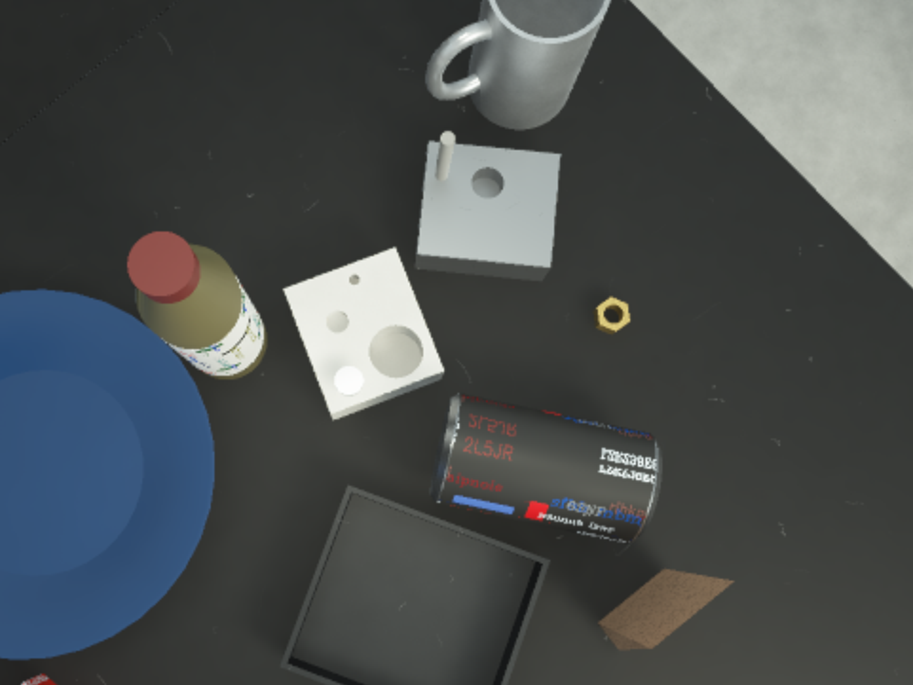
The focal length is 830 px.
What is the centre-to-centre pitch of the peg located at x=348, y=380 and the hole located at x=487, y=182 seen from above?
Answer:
151 mm
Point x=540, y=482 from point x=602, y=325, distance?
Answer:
126 mm
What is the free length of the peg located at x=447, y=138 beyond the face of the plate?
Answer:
50 mm
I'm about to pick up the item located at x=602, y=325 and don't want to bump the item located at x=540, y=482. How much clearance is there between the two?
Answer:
66 mm
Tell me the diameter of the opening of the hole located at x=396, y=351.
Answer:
33 mm
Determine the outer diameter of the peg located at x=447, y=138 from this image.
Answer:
8 mm
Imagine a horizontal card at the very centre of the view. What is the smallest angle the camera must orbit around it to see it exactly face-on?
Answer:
13°
